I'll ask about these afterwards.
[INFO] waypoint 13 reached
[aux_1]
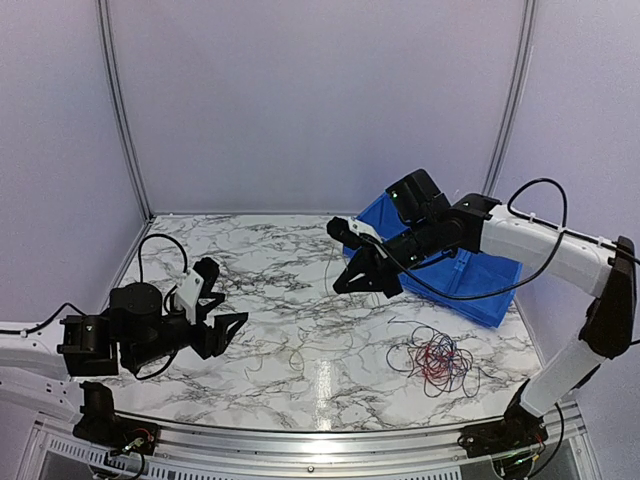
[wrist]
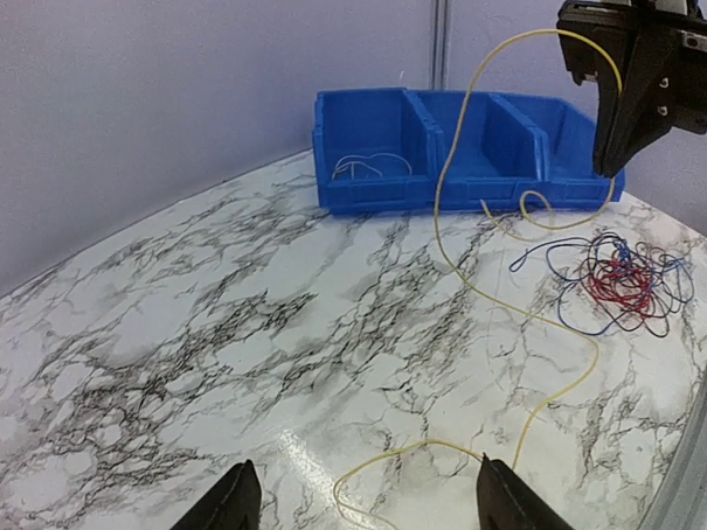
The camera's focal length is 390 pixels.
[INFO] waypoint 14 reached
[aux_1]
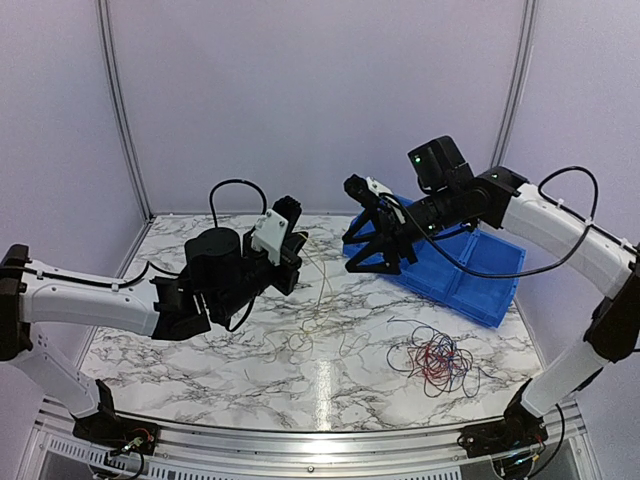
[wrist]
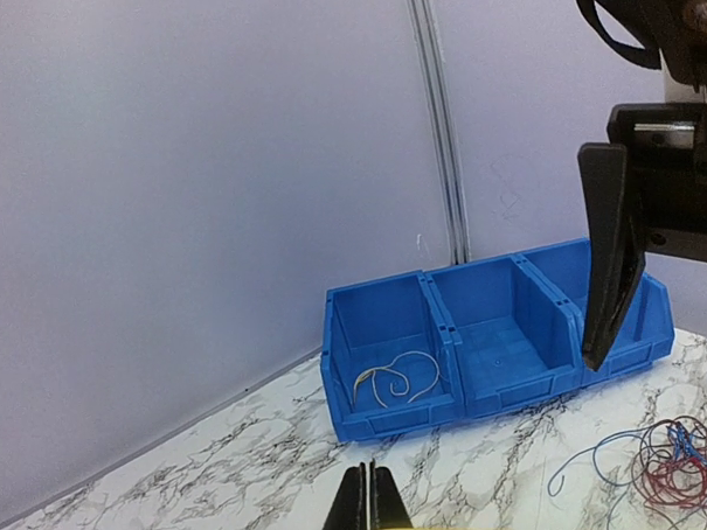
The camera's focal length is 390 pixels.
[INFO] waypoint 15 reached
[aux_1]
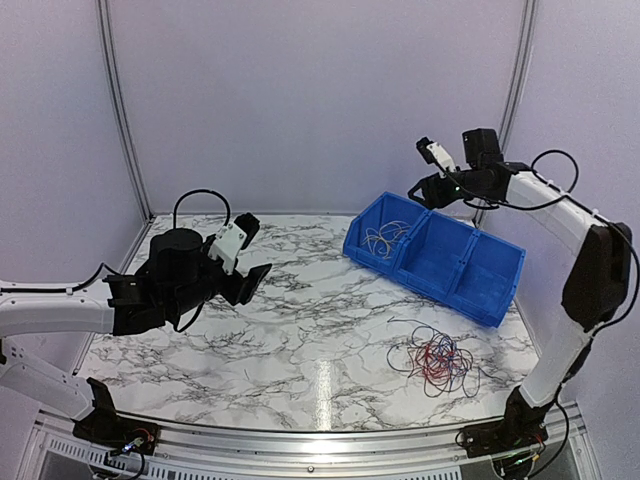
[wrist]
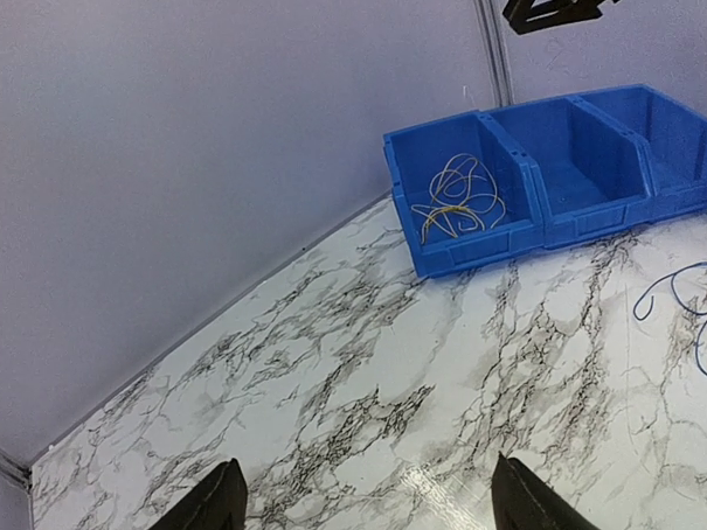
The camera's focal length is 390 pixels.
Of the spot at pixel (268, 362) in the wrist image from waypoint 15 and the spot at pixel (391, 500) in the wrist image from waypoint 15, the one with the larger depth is the spot at pixel (268, 362) in the wrist image from waypoint 15.
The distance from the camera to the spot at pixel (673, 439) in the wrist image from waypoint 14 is 12.4 in.
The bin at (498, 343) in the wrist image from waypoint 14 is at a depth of 22.6 in.
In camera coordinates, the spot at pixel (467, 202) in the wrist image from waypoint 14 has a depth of 32.7 in.
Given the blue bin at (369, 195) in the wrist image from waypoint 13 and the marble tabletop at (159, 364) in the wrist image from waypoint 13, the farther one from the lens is the blue bin.
